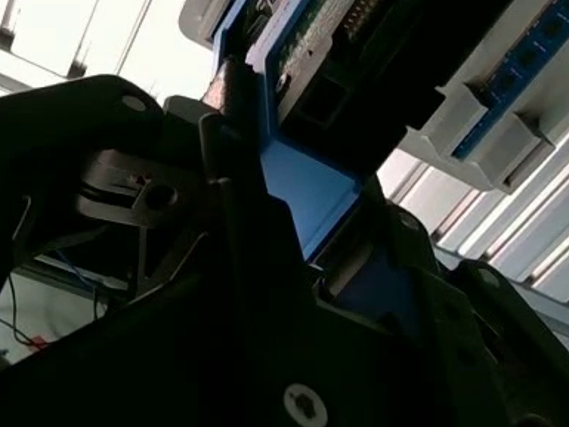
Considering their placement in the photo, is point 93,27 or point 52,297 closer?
point 93,27

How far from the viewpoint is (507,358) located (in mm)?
107

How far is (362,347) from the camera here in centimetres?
8.5

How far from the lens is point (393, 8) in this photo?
116 millimetres

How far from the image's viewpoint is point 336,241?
135mm

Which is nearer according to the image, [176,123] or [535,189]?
[176,123]

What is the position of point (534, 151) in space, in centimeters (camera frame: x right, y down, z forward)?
(13.0, -3.3, 31.3)

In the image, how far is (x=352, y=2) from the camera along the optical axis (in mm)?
120

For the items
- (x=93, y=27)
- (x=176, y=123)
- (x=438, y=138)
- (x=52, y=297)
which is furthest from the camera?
(x=52, y=297)

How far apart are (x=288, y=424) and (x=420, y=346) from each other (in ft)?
0.106

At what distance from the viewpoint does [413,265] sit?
110 mm

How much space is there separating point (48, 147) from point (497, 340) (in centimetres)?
8.5

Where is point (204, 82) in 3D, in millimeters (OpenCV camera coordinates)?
(-43, -71, 309)

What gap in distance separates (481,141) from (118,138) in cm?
26.7

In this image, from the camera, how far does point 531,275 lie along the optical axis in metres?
0.405

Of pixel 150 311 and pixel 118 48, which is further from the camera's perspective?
pixel 118 48

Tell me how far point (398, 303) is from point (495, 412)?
0.086 ft

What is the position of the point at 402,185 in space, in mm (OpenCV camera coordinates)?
(70, -17, 354)

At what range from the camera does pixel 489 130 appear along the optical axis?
32.4 cm

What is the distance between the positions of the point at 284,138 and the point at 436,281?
0.150ft

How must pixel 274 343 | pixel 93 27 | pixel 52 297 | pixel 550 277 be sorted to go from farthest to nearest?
pixel 52 297
pixel 550 277
pixel 93 27
pixel 274 343

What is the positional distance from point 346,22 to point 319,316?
67mm

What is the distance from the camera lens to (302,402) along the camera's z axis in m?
0.067
